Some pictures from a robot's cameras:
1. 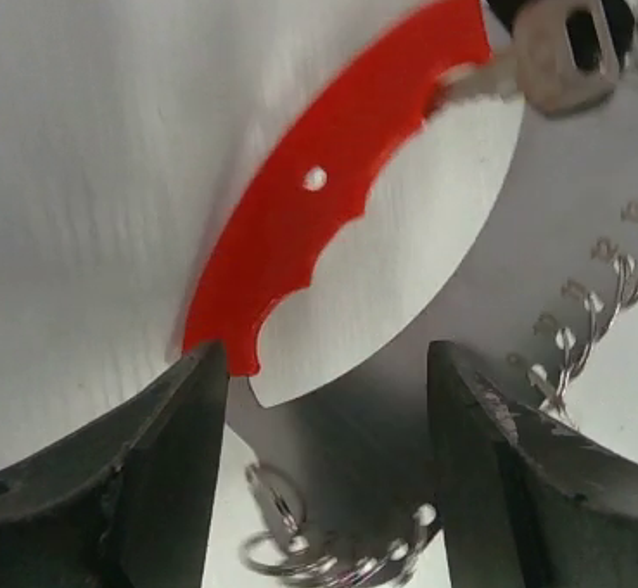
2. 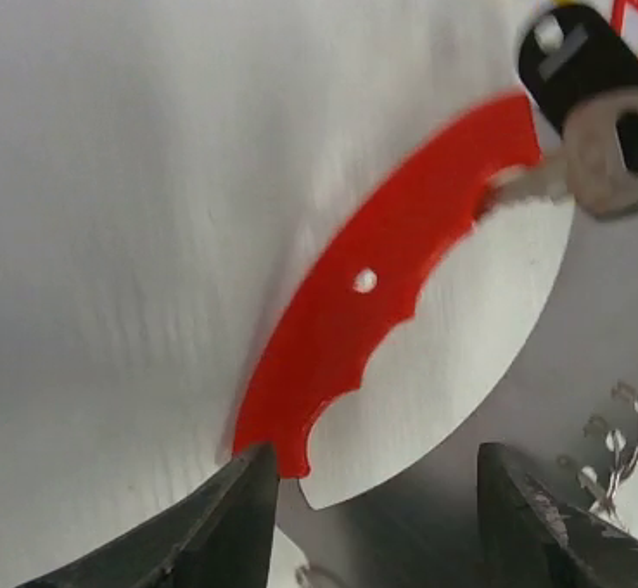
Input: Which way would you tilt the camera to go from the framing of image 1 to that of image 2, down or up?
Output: Up
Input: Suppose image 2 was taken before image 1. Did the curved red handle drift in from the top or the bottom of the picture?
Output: The bottom
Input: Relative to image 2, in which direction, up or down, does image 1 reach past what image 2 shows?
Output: Down
